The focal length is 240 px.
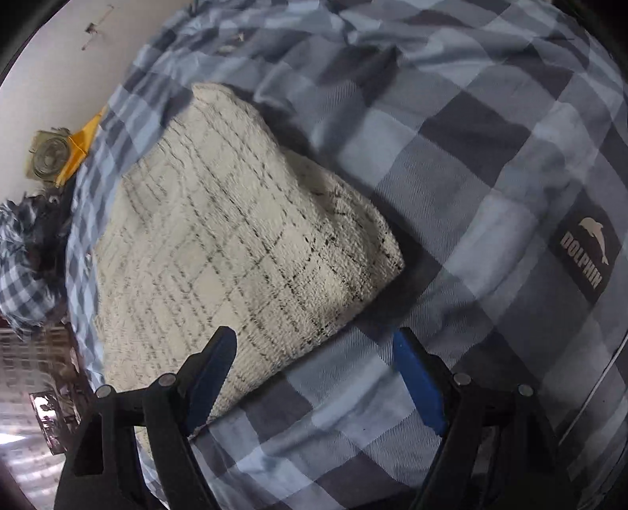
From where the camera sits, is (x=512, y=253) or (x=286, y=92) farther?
(x=286, y=92)

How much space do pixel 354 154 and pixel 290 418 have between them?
194 mm

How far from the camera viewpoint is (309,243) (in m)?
0.140

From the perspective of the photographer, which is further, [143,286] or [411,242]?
[143,286]

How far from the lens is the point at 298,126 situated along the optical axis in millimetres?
174

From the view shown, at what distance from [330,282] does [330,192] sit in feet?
0.173

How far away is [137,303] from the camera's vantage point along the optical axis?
21.1cm

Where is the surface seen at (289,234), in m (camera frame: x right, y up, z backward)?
(-0.015, 0.012, -0.148)

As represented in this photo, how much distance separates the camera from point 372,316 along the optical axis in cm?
13.9

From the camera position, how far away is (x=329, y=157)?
0.161m

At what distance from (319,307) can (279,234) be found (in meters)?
0.052

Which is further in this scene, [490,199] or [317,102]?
[317,102]

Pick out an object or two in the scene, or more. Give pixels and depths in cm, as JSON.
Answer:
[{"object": "bedspread", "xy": [473, 163], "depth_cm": 12.3}]

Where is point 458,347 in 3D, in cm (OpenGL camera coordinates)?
(8.5, -5.3, -11.7)

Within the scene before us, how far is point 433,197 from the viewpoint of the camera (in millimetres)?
132

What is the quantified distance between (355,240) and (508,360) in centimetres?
12.1

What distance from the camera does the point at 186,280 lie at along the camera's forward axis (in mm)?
185

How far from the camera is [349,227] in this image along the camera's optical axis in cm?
13.4
